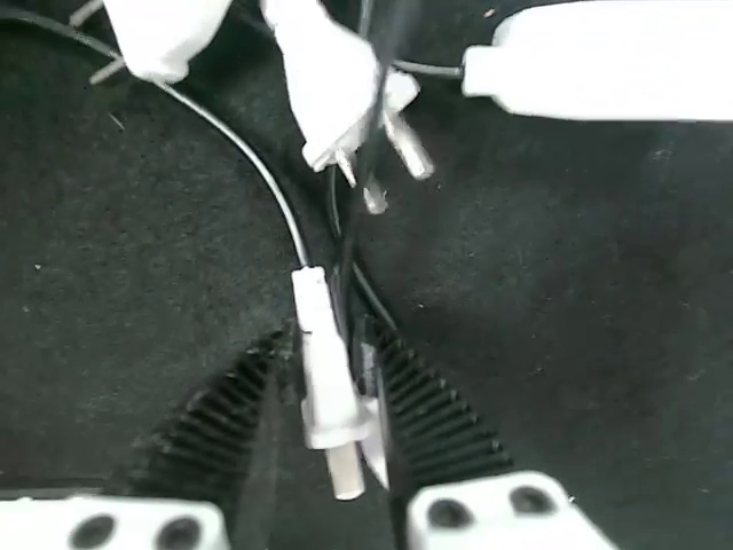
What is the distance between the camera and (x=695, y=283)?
15.0 cm

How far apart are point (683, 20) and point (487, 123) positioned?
4.4cm

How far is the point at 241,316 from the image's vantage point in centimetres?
14.3

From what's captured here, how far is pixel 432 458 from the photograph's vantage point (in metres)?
0.088

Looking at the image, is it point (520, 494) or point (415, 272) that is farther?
point (415, 272)

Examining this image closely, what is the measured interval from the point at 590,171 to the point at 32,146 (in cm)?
13.8

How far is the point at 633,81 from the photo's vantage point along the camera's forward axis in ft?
0.340

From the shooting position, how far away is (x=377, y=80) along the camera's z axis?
0.107m

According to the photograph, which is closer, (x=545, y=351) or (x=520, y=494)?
(x=520, y=494)

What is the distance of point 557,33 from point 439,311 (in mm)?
74

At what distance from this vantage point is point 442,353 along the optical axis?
0.151 meters

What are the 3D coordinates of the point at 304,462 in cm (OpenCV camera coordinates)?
(-1.7, 6.0, 16.1)

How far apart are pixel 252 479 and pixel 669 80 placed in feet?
0.354

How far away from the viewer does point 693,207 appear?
0.464 feet

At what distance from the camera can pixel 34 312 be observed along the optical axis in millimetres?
138

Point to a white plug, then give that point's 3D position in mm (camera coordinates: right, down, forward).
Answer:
(324, 389), at (-8, 28, 120)

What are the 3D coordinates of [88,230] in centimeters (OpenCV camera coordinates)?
(-6.8, -0.9, 13.2)

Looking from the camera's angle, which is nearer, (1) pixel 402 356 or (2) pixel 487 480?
(2) pixel 487 480
